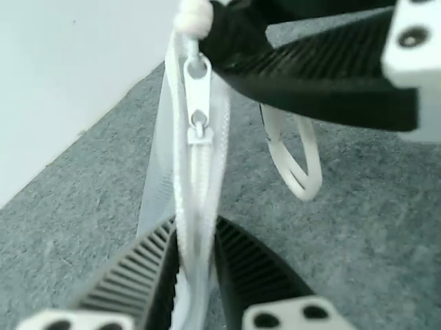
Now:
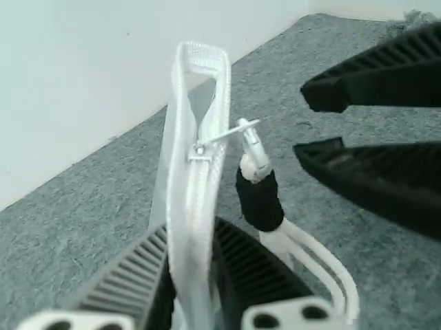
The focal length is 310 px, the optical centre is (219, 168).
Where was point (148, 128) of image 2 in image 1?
[116, 117]
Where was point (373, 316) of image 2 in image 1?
[350, 261]
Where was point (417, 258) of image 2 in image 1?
[386, 199]
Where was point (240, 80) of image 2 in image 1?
hidden
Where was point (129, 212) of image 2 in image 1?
[109, 204]
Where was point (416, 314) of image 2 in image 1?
[391, 253]
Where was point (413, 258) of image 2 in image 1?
[383, 200]
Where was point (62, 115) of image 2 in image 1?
[24, 118]
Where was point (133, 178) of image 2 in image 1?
[108, 169]
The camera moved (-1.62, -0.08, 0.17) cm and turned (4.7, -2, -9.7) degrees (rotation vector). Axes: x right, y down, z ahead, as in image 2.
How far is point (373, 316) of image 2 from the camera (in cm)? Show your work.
Match in image 1: (350, 261)
Lens distortion: small
Without the rotation = (350, 261) rotated by (-4.7, 2, 9.7) degrees = (347, 314)
Shift in x = 347 - 373 = -26 px
Pixels from centre = 347 - 219 = 128 px
Depth = (focal length * move right - pixels from centre * move ahead) / shift = (310 * (-1.62) - 128 * 0.17) / (-26) = (-502.2 - 21.76) / (-26) = -523.96 / (-26) = 20.2 cm
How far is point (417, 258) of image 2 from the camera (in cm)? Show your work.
Match in image 1: (386, 199)
Lens distortion: small
Without the rotation = (386, 199) rotated by (-4.7, 2, 9.7) degrees = (393, 255)
Shift in x = 393 - 417 = -24 px
Pixels from centre = 393 - 219 = 174 px
Depth = (focal length * move right - pixels from centre * move ahead) / shift = (310 * (-1.62) - 174 * 0.17) / (-24) = (-502.2 - 29.58) / (-24) = -531.78 / (-24) = 22.2 cm
